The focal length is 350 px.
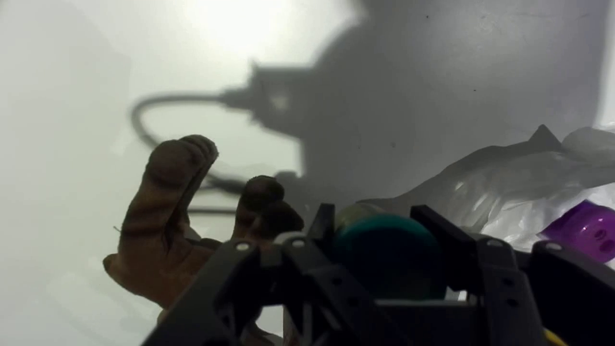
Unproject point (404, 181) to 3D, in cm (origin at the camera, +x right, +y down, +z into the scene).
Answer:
(7.9, 0.5, 29.1)

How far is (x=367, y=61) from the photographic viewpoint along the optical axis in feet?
0.842

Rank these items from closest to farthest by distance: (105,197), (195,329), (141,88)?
(195,329), (141,88), (105,197)

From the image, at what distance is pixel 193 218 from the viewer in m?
0.288

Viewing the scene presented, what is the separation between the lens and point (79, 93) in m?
0.251

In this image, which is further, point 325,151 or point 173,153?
point 325,151

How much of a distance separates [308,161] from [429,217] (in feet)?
0.471

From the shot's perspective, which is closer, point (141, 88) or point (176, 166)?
point (176, 166)

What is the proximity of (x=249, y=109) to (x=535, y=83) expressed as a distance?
0.220 meters

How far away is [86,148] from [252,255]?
0.708 feet

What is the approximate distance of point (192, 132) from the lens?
265 millimetres

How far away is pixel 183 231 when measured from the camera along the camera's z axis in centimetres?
27.5

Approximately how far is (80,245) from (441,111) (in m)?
0.310

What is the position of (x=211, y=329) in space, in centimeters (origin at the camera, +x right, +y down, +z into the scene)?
(-2.3, 3.7, 8.4)

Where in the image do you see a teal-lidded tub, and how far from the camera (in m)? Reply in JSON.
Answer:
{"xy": [389, 257], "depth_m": 0.141}

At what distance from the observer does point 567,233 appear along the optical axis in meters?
0.258

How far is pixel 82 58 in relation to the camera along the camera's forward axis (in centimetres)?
24.3

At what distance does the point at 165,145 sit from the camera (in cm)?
21.9
